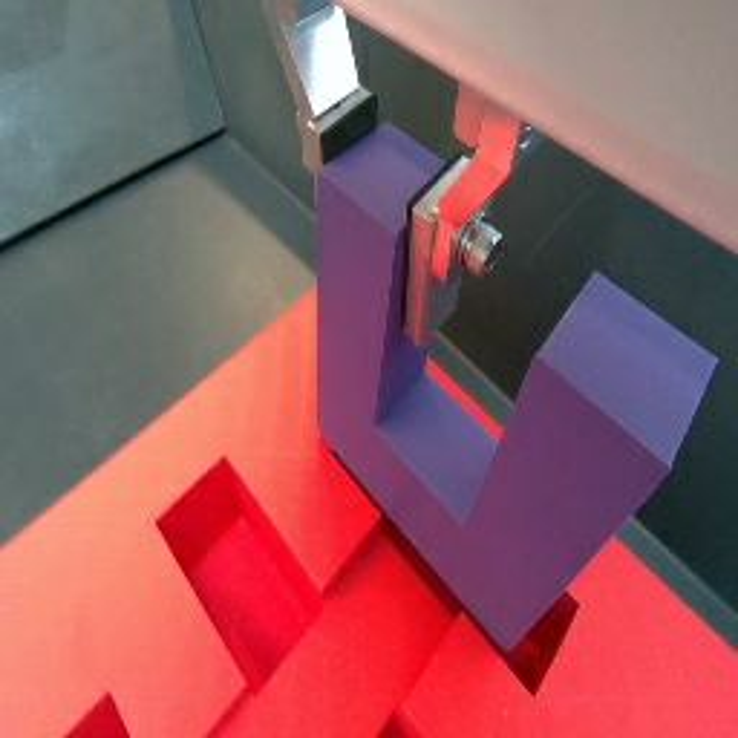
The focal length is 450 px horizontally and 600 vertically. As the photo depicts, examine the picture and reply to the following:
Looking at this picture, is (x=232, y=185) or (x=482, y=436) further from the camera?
(x=232, y=185)

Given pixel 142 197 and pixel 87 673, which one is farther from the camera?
pixel 142 197

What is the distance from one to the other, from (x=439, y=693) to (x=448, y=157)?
0.709 ft

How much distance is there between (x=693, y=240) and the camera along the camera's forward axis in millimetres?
201

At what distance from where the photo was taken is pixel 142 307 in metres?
0.31

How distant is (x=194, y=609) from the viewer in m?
0.16

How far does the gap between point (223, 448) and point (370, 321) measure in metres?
0.09

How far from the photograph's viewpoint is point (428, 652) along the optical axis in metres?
0.17

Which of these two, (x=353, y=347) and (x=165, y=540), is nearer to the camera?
(x=353, y=347)

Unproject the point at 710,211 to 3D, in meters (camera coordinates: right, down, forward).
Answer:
(0.047, -0.016, 0.060)

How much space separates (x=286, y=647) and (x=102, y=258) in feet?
0.83

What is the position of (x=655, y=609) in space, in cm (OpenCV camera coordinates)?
(11.4, 7.0, 17.2)

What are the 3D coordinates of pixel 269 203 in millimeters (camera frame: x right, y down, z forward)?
(-75, -101, 367)

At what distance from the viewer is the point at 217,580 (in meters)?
0.21

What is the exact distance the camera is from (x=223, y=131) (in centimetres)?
41.5

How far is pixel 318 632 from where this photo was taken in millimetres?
170

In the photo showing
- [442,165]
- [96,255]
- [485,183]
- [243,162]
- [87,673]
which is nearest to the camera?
[485,183]

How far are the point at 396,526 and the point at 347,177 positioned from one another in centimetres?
11.2

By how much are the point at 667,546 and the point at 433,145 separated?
214mm

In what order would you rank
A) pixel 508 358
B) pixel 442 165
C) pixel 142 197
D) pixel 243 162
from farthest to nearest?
pixel 243 162, pixel 142 197, pixel 508 358, pixel 442 165

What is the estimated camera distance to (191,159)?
39.1 cm

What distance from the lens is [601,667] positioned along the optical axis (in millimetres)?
161

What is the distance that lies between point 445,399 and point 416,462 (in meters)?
0.03
